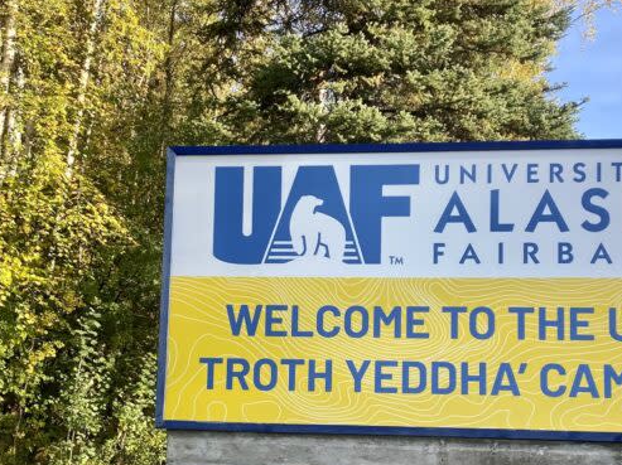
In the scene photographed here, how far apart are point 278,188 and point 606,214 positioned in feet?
6.08

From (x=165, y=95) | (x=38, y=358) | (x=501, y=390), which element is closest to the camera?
(x=501, y=390)

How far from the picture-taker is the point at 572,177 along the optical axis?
4.54m

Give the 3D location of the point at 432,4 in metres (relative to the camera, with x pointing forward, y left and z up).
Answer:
(13.30, -1.94, 3.64)

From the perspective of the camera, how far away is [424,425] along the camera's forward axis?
426 centimetres

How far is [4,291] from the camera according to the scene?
34.1ft

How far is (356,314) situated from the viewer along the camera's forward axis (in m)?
4.47

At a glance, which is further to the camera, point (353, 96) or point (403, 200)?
point (353, 96)

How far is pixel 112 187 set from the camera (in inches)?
496

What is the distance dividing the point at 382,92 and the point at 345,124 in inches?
57.1

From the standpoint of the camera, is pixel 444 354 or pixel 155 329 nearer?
pixel 444 354

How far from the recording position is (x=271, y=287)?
4.57 meters

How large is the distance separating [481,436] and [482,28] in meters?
10.7

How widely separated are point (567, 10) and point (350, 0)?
429 centimetres

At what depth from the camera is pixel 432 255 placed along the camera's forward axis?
4513 millimetres

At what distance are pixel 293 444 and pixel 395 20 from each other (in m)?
9.77

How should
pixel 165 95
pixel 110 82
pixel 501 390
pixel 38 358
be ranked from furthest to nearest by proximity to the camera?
pixel 165 95 → pixel 110 82 → pixel 38 358 → pixel 501 390

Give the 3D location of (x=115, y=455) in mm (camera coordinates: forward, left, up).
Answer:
(10942, 2782, -3175)

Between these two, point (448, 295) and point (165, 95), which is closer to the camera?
point (448, 295)

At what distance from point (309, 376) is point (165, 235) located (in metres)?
1.20

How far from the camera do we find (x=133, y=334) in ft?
40.1

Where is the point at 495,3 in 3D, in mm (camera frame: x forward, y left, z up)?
(13887, -3082, 3811)

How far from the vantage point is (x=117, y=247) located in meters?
12.0
